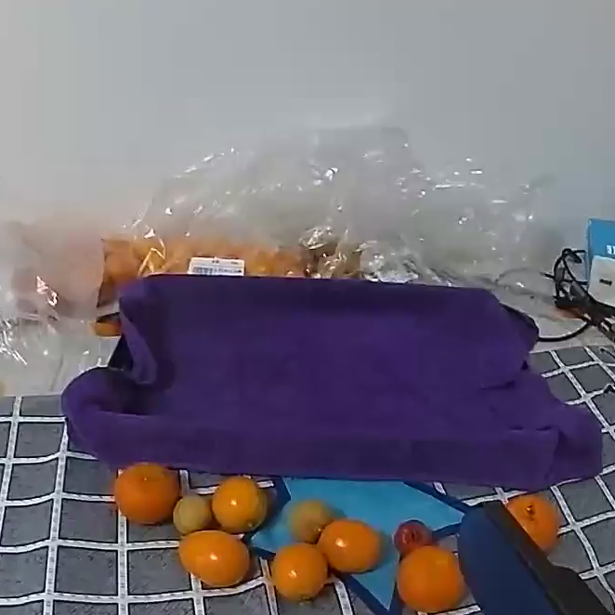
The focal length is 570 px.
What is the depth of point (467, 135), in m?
0.60
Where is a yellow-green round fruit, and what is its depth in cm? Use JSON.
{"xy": [192, 511], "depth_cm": 33.1}
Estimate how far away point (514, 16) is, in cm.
52.3
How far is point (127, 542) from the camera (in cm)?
33.4
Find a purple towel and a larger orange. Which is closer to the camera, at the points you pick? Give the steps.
Purple towel: pixel (265, 377), depth ≈ 45.6 cm
Larger orange: pixel (146, 490), depth ≈ 33.5 cm
Depths: 33.5 < 45.6
Closer: larger orange
